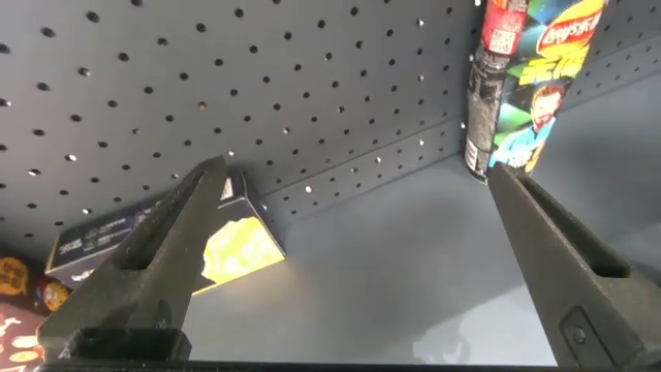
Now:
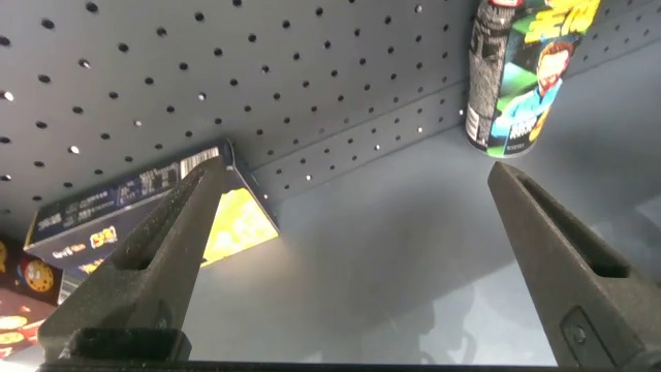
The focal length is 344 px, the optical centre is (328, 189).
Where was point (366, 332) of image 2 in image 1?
[368, 356]
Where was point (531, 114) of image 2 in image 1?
[526, 148]
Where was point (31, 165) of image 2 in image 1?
[56, 194]
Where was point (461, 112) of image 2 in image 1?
[460, 143]
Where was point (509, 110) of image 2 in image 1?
[506, 144]
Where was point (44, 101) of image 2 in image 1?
[74, 137]
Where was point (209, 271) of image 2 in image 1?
[216, 292]
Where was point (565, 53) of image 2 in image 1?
[557, 94]
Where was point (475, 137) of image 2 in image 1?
[474, 168]
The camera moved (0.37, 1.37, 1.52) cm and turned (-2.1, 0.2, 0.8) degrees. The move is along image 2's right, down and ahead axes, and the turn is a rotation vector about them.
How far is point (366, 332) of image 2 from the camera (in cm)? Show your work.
Same point in image 1: (368, 356)
Lens distortion: small
Without the rotation = (368, 356) rotated by (2.1, -0.2, -0.8) degrees = (368, 340)
Disparity in y = 340 − 332 = 8 px, too small to triangulate
Depth by eye ≈ 26.3 cm
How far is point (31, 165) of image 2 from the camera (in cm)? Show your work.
Same point in image 1: (56, 194)
Lens distortion: small
Without the rotation = (56, 194) rotated by (2.1, -0.2, -0.8) degrees = (54, 185)
Disparity in x = 54 − 31 = 23 px
Pixels from centre = 54 − 328 = -274 px
Depth = (focal length × move right − pixels from centre × move ahead) ÷ disparity = (344 × 0.37 − (-274) × 1.52) ÷ 23 = (127.28 − (-416.48)) ÷ 23 = 543.76 ÷ 23 = 23.6 cm
